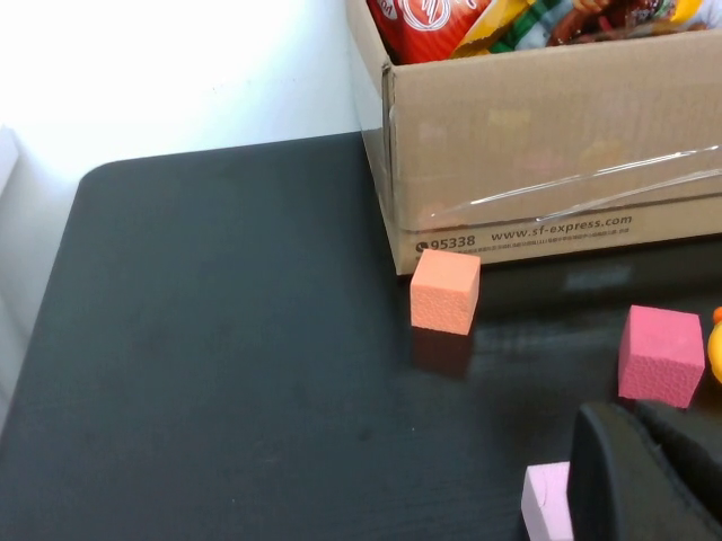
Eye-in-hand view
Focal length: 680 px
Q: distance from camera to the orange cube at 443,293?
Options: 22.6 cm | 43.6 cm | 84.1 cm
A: 43.6 cm
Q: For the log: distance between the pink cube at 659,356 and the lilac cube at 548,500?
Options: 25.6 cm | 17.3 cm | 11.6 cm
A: 11.6 cm
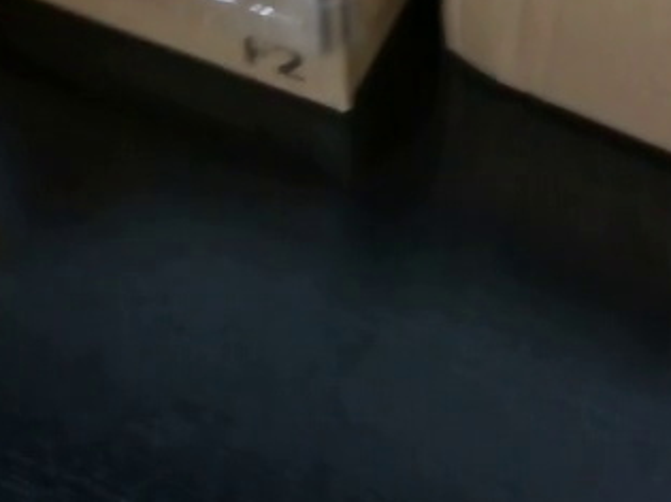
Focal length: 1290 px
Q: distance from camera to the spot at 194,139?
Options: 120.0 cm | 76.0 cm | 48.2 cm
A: 48.2 cm
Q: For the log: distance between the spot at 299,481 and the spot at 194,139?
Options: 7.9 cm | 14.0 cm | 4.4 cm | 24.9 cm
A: 14.0 cm
